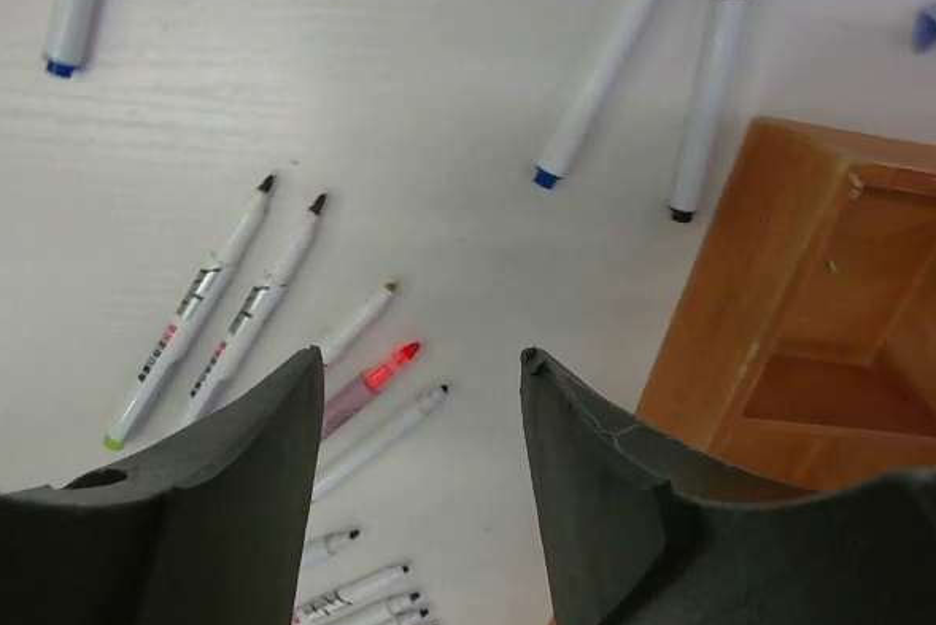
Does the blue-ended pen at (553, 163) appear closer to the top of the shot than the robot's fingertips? yes
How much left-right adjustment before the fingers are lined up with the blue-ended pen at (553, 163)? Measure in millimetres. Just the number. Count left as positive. -42
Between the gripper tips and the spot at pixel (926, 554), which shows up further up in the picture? the gripper tips
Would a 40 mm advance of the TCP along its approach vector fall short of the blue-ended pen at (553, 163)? yes
